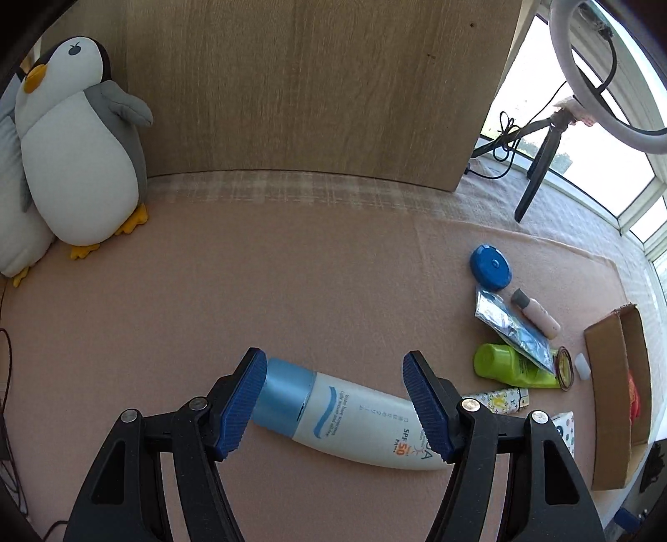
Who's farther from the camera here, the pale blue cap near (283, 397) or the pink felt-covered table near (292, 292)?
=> pink felt-covered table
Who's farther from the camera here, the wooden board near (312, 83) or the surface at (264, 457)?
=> wooden board near (312, 83)
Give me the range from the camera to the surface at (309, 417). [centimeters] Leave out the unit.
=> 12.8
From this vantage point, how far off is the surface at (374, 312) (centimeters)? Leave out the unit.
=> 19.5
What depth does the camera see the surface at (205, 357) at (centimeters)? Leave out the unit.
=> 15.8
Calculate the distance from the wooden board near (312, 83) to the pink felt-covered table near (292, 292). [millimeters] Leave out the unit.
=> 189
